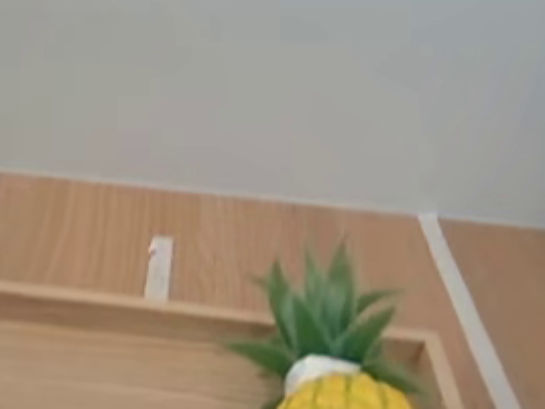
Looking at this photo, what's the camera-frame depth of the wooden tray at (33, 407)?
30.3 centimetres.
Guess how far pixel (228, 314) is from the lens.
It's about 35.4 centimetres away.
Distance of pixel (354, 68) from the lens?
Depth: 46.5 centimetres.
